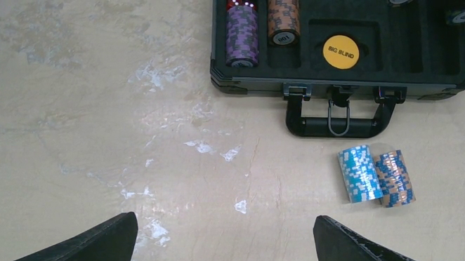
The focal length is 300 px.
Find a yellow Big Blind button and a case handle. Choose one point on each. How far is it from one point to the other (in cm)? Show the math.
Yellow Big Blind button: at (340, 48), depth ≈ 39.4 cm
Case handle: at (307, 126), depth ≈ 39.1 cm
Offset in the image plane ≈ 11.2 cm
Depth offset = 39.4 − 39.1 = 0.3 cm
Straight-line distance = √(offset in the image plane² + depth offset²) = √(11.2² + 0.3²) = 11.2 cm
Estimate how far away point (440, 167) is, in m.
0.419
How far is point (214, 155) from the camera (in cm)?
40.3
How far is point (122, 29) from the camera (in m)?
0.419
